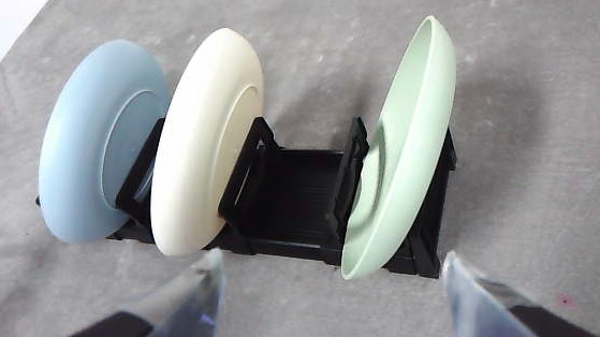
(1) How far laterally do the gripper fingers have to travel to be aligned with the white plate at (216, 104)? No need to be exact. Write numbers in words.
Solution: eight centimetres to the left
(2) how far forward must the claw go to be level with the blue plate at (111, 102)
No need to be exact. Write numbers in words.
Solution: thirty centimetres
(3) Align with the blue plate at (111, 102): left or right?
Solution: left
